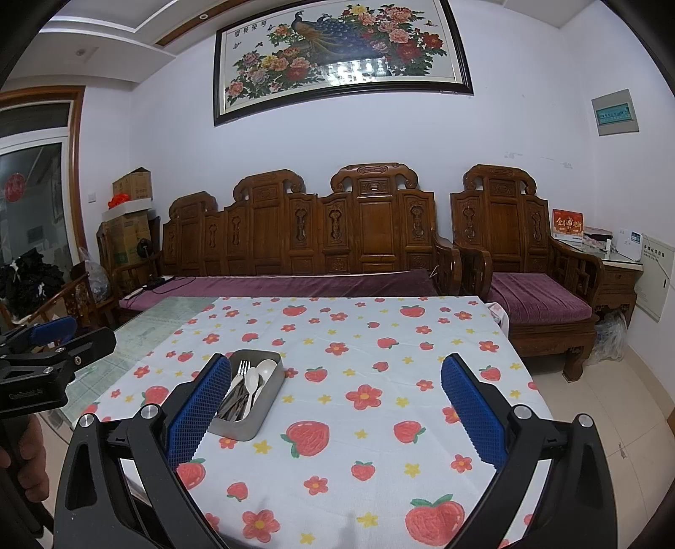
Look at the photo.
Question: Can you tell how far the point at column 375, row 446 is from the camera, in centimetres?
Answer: ~35.6 centimetres

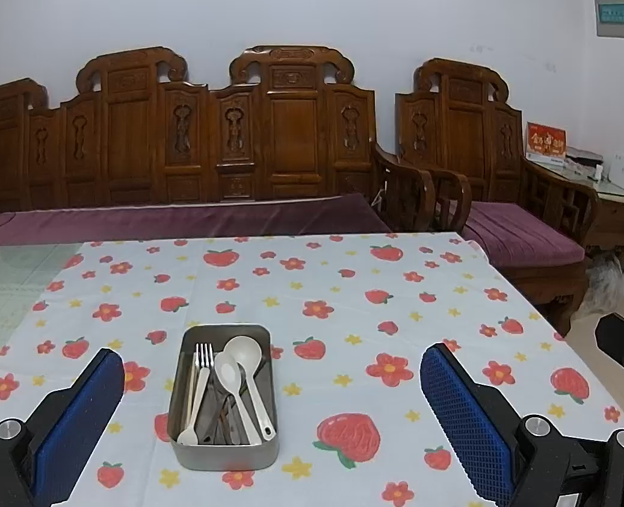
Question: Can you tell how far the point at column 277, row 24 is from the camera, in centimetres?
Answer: ~135.0 centimetres

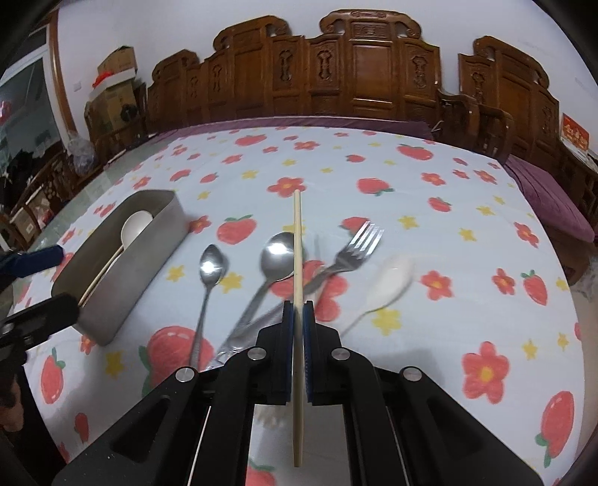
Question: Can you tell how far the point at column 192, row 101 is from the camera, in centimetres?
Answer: ~125.1 centimetres

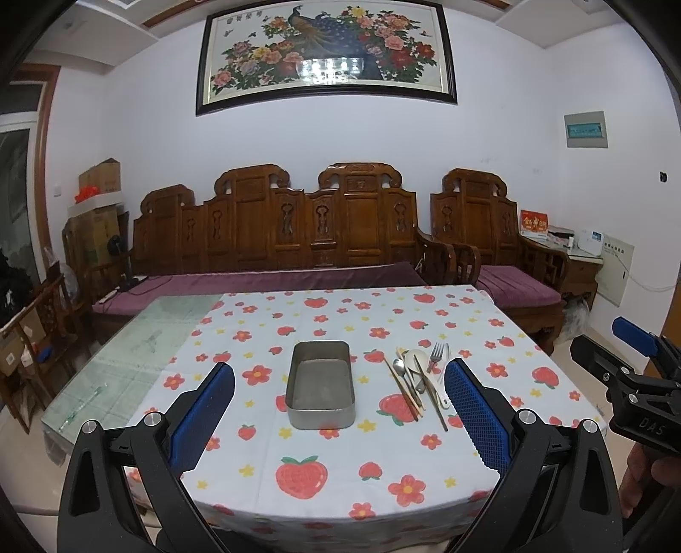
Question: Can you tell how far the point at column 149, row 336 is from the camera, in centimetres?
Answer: ~68.6 centimetres

